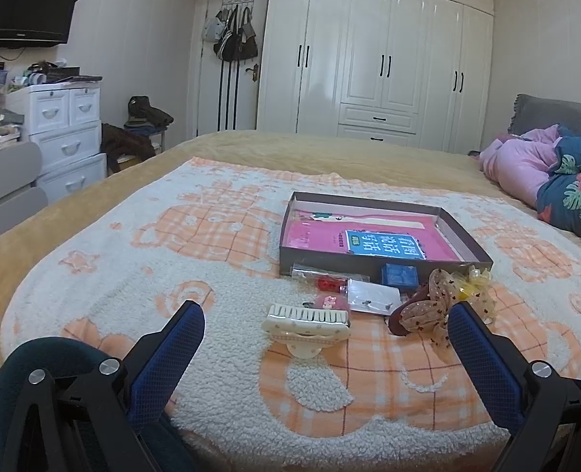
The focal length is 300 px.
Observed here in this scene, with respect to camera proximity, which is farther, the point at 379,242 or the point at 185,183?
the point at 185,183

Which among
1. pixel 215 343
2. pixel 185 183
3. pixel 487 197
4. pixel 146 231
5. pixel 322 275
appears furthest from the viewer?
pixel 487 197

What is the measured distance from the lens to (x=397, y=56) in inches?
93.14

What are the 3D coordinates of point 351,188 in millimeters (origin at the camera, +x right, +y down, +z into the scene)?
(149, -116, 717)

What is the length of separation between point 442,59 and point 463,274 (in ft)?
9.707

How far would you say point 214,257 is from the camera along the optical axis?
1.287 feet

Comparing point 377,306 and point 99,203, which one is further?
point 99,203

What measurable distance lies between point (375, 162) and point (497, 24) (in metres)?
2.736

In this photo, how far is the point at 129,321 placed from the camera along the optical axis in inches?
10.19

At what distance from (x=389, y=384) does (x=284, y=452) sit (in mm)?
105

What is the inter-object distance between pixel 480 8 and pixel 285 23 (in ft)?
6.892

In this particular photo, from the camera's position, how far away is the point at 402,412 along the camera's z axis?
19.9 cm

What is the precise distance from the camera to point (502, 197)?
0.882 m

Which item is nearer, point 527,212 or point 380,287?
point 380,287

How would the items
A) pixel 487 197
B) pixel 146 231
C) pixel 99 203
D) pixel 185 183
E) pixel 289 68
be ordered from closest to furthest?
pixel 146 231 → pixel 99 203 → pixel 185 183 → pixel 487 197 → pixel 289 68

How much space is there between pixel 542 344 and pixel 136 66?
291.2cm

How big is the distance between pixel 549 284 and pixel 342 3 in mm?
2957

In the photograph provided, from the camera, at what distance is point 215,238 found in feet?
1.460

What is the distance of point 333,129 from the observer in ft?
8.994

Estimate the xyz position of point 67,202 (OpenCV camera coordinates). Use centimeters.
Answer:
(-49.6, -6.6, 51.8)

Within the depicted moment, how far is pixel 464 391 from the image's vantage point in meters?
0.204

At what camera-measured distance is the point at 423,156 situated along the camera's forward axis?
1.516 m

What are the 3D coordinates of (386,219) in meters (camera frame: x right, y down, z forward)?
(0.186, -0.031, 0.556)
